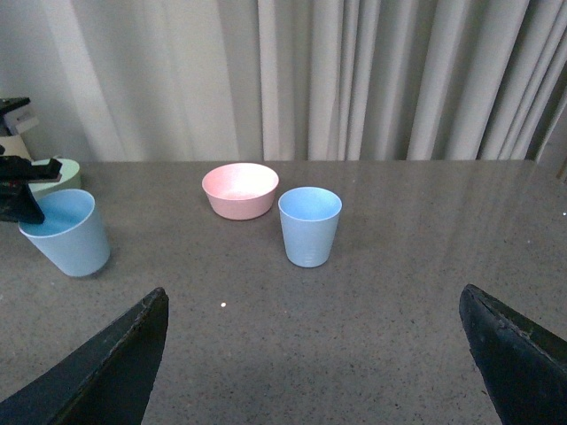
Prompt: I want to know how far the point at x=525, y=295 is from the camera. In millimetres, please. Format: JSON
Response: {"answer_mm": 416}

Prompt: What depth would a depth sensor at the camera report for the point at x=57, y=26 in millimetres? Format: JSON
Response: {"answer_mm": 592}

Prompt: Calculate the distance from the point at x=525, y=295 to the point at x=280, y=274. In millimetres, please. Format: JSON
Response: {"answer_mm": 295}

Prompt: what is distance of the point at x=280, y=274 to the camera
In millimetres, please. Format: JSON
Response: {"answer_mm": 447}

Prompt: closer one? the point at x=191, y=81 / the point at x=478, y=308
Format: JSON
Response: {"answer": "point at x=478, y=308"}

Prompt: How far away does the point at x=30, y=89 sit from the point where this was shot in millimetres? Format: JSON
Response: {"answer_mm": 673}

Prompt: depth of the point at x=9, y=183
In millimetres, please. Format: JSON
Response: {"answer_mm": 370}

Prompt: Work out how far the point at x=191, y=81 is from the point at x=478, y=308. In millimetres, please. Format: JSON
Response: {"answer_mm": 663}

